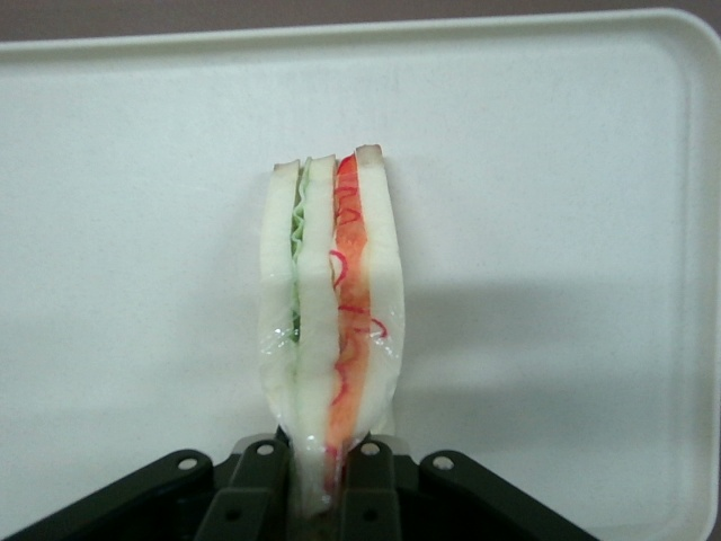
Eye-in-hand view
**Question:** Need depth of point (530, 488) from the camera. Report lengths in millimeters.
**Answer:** 220 mm

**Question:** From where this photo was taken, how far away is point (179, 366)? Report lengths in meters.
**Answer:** 0.210 m

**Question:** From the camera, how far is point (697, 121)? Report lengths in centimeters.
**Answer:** 20.5 cm

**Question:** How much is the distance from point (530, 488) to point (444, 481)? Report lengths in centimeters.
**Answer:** 14.8 cm

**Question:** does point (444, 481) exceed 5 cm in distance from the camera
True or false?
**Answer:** True

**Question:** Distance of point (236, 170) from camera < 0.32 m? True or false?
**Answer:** True

